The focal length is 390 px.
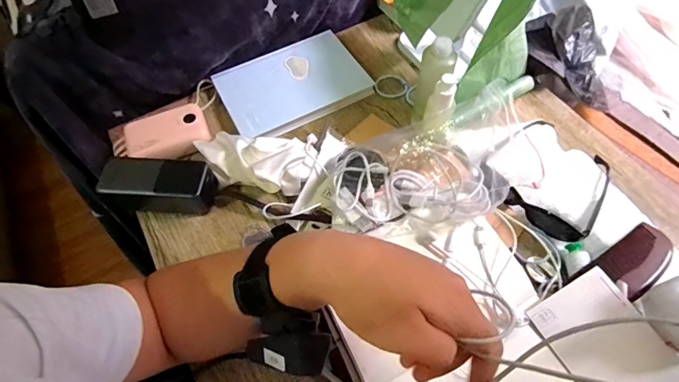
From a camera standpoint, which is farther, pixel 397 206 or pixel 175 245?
pixel 175 245

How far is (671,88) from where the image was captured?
73.9 centimetres

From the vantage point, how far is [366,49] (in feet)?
2.136

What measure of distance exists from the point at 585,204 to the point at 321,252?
364mm

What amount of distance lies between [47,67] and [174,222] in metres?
0.243

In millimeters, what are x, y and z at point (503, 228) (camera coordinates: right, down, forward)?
(199, 46, 477)

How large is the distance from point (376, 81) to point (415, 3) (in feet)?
0.407

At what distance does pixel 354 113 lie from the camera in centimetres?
58.7

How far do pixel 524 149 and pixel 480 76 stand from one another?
110mm

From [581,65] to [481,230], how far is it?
1.761 ft

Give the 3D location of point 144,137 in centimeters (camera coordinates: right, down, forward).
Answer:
(-26.2, -7.3, 53.0)

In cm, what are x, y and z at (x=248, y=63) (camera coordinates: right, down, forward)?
(-14.4, -20.2, 62.4)

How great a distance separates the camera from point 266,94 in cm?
58.6

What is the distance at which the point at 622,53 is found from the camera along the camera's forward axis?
2.529 feet

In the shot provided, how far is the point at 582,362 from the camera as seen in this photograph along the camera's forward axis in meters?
0.391

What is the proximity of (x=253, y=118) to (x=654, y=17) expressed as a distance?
86.2cm

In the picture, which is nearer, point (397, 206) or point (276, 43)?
point (397, 206)

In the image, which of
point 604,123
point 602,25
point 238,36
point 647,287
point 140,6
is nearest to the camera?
point 647,287

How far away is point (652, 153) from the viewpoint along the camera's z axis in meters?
0.703

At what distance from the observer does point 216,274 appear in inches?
12.93

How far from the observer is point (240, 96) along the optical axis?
58.2 centimetres

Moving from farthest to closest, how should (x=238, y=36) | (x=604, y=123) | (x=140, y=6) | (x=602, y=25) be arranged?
(x=602, y=25) → (x=604, y=123) → (x=238, y=36) → (x=140, y=6)
